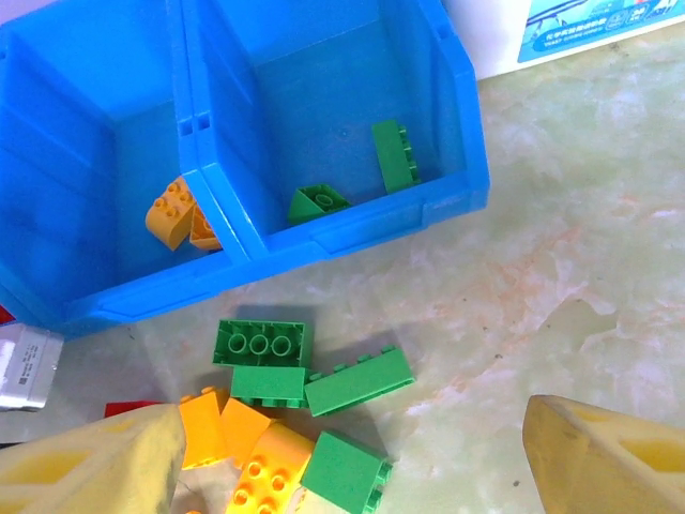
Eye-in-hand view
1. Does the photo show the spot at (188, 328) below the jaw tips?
no
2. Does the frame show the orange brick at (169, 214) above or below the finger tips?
above
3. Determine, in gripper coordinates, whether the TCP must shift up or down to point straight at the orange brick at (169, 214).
down
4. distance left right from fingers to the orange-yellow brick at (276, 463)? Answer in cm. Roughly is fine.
left: 4
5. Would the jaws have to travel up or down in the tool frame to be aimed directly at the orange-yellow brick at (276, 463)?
down
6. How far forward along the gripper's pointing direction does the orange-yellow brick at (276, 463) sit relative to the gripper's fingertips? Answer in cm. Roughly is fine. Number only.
10
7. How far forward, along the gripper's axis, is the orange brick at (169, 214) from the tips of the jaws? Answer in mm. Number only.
246
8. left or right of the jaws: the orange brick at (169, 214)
left
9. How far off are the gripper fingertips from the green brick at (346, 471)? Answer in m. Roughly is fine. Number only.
0.16
